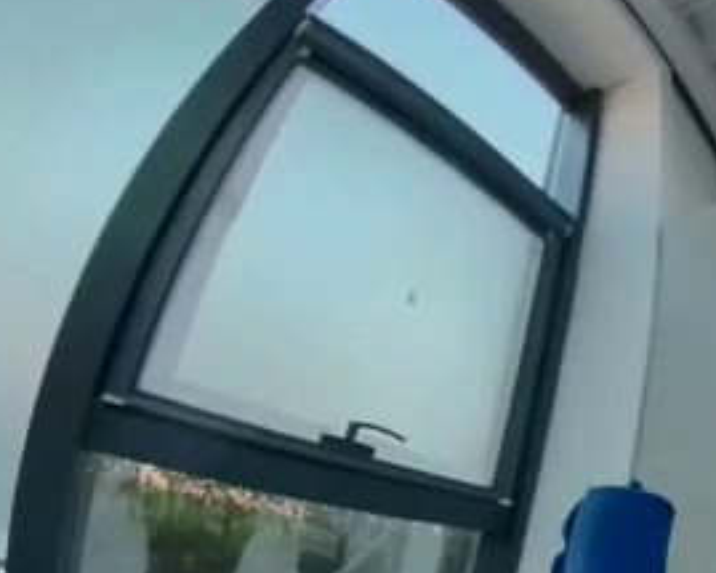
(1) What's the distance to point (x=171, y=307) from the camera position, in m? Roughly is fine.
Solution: Roughly 0.70 metres.
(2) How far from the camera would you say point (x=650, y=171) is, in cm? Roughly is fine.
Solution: Roughly 96 centimetres.
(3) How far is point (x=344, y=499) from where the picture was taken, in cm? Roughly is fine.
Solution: Roughly 67 centimetres.
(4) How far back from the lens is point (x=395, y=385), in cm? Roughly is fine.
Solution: Roughly 83 centimetres.
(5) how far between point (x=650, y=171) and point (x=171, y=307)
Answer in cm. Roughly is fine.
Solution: Roughly 118 centimetres.
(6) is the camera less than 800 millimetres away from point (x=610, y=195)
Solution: No.
